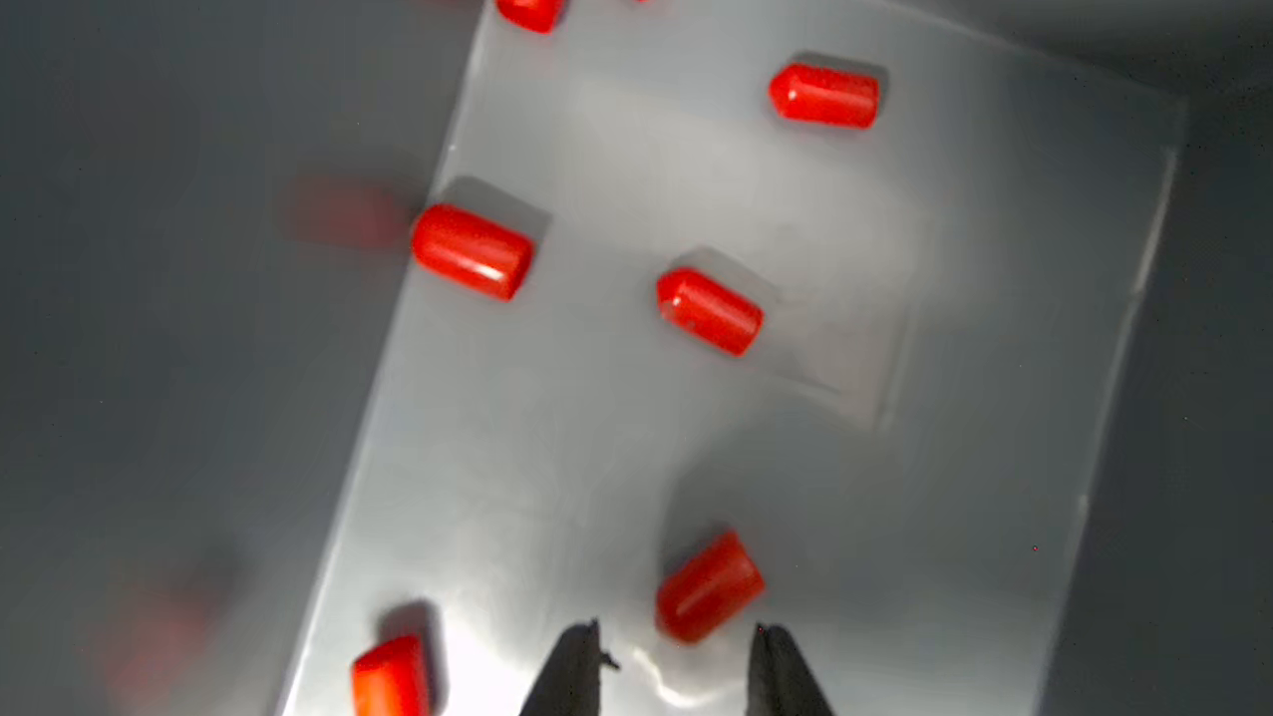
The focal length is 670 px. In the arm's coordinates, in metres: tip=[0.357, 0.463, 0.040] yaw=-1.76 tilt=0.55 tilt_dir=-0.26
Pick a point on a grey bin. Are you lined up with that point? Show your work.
Grey bin: pixel (789, 421)
Going straight down, the gripper lands at: (682, 620)
Gap right in the image: about 0.019 m
Gap up in the image: about 0.030 m
Image right, in the arm's axes = (cos(yaw), sin(yaw)) = (cos(-1.76), sin(-1.76)) = (-0.188, -0.982)
Image up, in the arm's axes = (-sin(yaw), cos(yaw)) = (0.982, -0.188)
Move = gap right * image right + gap up * image up = 0.019 * (-0.188, -0.982) + 0.030 * (0.982, -0.188) = (0.026, -0.024) m
New position = tip + move = (0.357, 0.463) + (0.026, -0.024) = (0.383, 0.439) m
Distance to move = sqrt(0.026^2 + (-0.024)^2) = 0.035 m
Lined up (within 0.02 m)? 0.035 >= 0.02, so no
